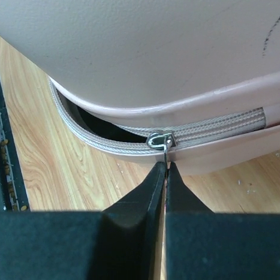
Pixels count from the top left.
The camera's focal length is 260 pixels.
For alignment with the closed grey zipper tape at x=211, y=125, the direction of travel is right.
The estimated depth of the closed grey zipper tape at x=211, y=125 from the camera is 12.7 cm.
